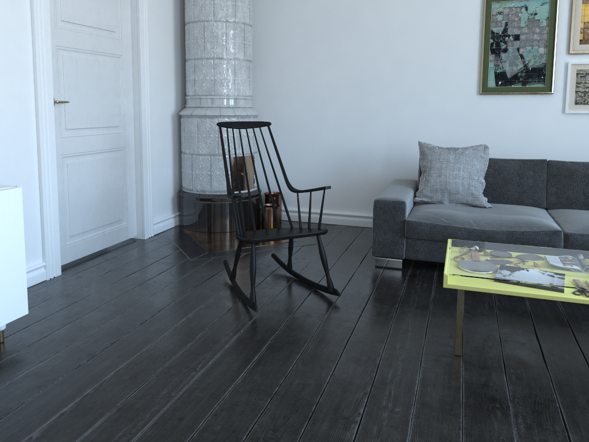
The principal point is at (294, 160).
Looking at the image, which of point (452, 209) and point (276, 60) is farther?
point (276, 60)

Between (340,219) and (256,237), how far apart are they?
2.09 metres

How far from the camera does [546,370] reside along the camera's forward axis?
2157 mm

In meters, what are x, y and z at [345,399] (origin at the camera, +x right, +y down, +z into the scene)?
(0.20, 0.91, 1.94)

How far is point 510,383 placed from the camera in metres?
2.06

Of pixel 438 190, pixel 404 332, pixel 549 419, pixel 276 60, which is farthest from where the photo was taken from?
pixel 276 60

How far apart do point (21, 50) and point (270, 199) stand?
2.46 meters

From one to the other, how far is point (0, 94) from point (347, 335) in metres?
2.31

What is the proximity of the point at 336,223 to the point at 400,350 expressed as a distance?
2443 mm

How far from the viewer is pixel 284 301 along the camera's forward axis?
2902 millimetres

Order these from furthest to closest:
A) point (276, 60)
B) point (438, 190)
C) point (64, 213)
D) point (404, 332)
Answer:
point (276, 60) > point (438, 190) > point (64, 213) > point (404, 332)

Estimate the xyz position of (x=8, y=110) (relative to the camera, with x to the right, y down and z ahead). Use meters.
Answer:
(-1.65, -0.29, 2.92)

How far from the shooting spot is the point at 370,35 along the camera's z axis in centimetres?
451

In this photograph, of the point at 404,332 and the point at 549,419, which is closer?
the point at 549,419

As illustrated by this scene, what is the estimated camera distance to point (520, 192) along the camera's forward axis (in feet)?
12.6

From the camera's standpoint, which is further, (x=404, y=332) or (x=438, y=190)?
(x=438, y=190)

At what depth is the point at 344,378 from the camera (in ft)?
6.83

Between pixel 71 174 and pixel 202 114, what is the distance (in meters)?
1.23

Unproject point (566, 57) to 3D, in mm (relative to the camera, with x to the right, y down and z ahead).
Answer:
(2167, -821, 4029)

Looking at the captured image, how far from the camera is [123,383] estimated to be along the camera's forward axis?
2043 mm

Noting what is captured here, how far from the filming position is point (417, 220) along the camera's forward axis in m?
3.38

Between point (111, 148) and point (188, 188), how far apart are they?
851 millimetres

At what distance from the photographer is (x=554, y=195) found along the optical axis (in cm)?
377
